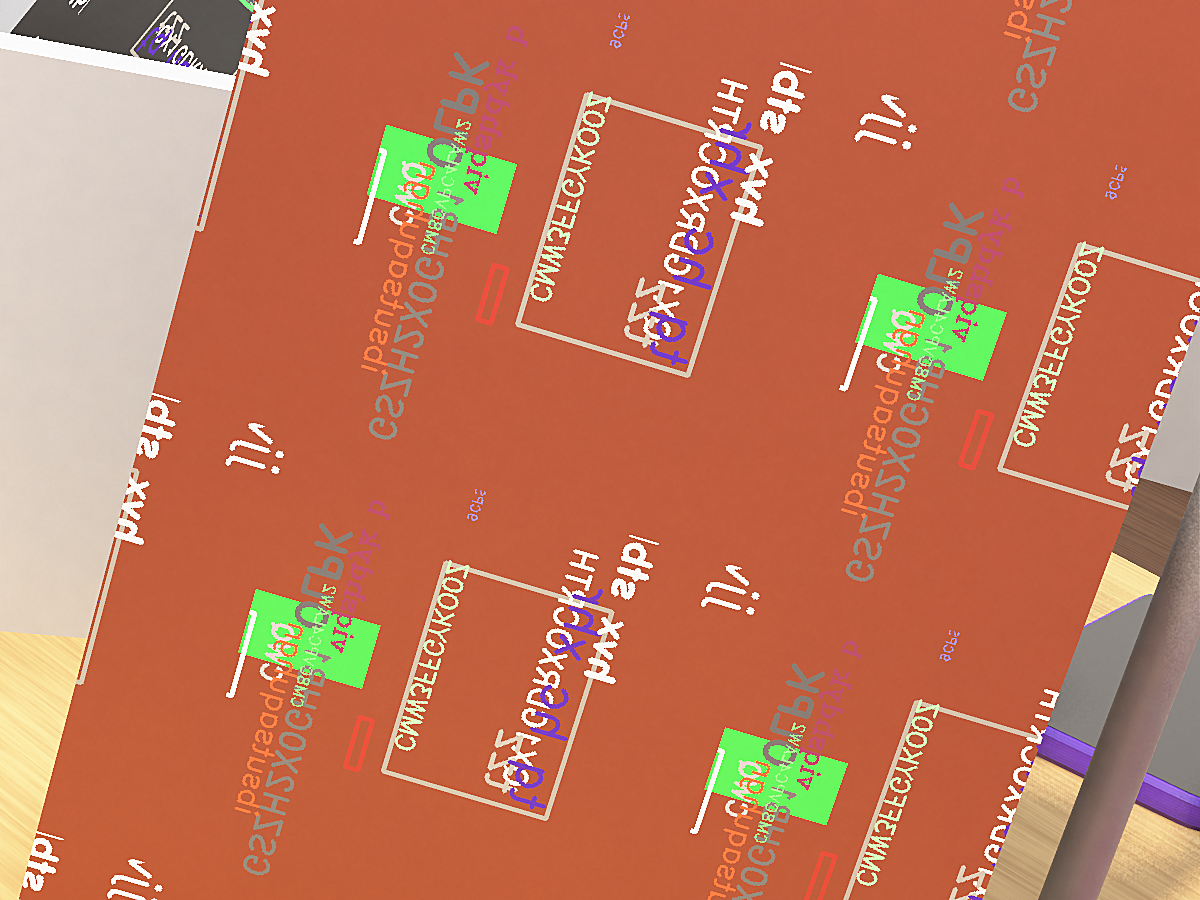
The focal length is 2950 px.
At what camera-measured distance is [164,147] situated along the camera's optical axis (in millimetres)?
578

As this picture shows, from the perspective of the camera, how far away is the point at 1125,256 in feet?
1.49

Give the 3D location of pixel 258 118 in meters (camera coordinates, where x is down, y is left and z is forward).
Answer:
(-0.051, 0.053, 0.454)

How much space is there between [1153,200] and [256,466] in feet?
0.48

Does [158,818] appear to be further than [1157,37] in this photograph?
Yes

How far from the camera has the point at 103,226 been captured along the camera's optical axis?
579mm

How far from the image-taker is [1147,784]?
27.56 inches

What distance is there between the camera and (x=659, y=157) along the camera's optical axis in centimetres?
45.3

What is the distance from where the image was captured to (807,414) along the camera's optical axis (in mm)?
464

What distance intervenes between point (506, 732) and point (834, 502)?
0.217ft

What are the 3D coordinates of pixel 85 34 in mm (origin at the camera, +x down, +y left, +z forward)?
(-102, 126, 722)

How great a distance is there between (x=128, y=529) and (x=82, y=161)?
0.12m

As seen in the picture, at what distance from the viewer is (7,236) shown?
57.1 cm

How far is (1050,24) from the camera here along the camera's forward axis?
1.460 feet

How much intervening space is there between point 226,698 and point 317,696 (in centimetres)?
1.5

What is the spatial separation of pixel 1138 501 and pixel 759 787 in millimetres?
3114

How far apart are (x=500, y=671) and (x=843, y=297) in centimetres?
8.3

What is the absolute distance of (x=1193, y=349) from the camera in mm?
3594

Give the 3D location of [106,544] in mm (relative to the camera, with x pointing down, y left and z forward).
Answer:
(19, 101, 608)
